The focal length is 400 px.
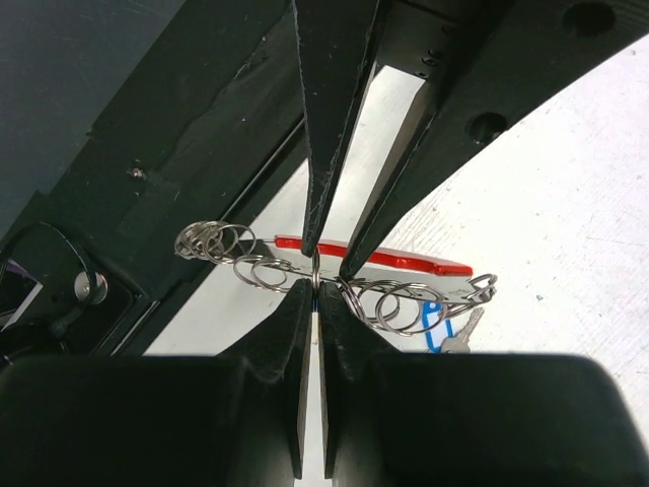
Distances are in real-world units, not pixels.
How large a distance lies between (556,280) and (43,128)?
0.450 meters

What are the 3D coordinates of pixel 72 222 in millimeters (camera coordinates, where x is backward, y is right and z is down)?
(-342, -216, -17)

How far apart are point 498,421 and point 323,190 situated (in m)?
0.101

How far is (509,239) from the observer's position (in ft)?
1.067

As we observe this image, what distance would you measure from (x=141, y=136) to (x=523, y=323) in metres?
0.356

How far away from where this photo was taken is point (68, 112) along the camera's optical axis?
1.099 ft

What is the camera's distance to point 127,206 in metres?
0.339

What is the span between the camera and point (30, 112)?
33.7 centimetres

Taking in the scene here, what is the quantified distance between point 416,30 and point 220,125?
266 mm

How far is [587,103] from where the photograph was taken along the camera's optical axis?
12.34 inches

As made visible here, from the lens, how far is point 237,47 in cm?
32.3

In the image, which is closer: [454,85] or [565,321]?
[454,85]

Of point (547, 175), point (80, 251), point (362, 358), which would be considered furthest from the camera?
point (80, 251)

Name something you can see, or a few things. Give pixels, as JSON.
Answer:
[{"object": "blue-tagged key", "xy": [438, 323]}]

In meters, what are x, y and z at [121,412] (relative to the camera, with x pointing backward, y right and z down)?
(-0.030, -0.015, 0.013)

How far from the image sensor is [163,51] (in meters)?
0.326

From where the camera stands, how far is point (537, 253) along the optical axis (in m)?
0.325

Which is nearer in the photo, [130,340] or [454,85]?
[454,85]
